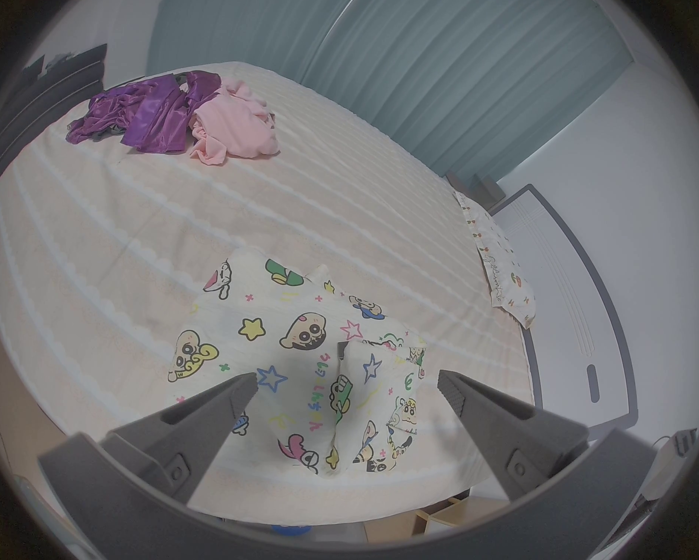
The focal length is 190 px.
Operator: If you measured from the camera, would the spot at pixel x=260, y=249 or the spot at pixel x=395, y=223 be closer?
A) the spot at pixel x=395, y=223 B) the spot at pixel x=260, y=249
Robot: B) the spot at pixel x=260, y=249
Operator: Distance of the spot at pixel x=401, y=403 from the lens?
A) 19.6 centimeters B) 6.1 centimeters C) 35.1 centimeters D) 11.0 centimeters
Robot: A) 19.6 centimeters
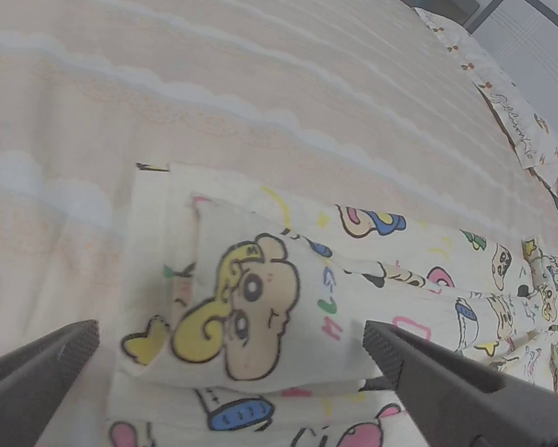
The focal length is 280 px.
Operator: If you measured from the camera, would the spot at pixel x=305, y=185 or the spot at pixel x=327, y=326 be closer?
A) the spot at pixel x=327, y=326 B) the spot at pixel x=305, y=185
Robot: A) the spot at pixel x=327, y=326
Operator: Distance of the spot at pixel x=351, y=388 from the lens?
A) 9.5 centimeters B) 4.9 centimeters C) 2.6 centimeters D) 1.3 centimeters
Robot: A) 9.5 centimeters
